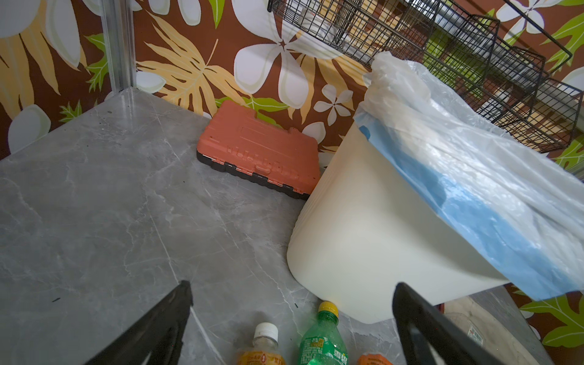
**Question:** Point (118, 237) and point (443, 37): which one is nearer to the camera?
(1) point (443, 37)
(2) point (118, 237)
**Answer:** (2)

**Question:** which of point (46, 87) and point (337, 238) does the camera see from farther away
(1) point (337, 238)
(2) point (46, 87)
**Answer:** (2)

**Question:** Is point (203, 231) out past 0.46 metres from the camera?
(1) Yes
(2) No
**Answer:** (2)

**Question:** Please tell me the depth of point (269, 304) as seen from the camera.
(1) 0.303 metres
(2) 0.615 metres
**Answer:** (1)

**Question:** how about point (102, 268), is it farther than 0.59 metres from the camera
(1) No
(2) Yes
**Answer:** (1)

